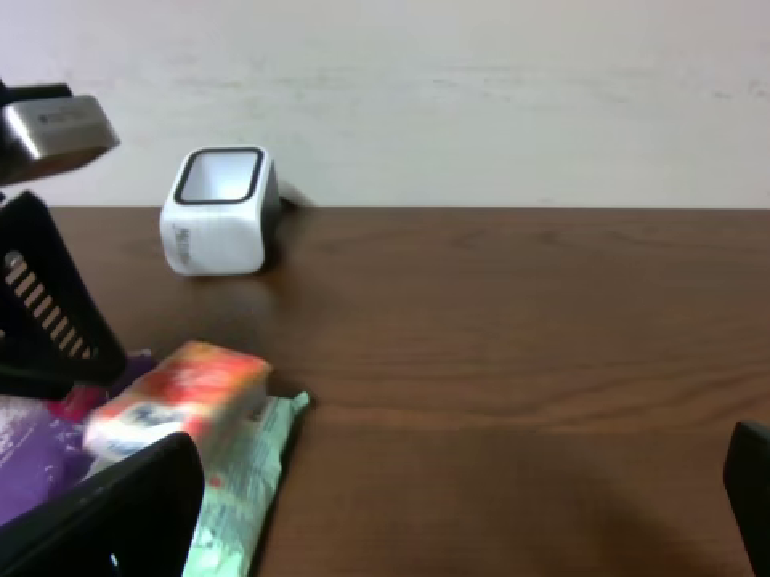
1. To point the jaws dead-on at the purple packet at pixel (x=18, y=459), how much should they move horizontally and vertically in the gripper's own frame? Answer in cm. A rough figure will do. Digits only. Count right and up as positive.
-19, -9
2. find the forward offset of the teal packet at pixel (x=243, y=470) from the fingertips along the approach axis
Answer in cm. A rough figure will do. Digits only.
13
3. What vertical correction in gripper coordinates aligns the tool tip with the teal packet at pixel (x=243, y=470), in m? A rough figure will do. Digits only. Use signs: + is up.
-0.12
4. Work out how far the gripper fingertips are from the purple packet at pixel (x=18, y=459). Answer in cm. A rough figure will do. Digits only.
24
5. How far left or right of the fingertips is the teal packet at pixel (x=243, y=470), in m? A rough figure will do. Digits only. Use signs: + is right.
-0.11
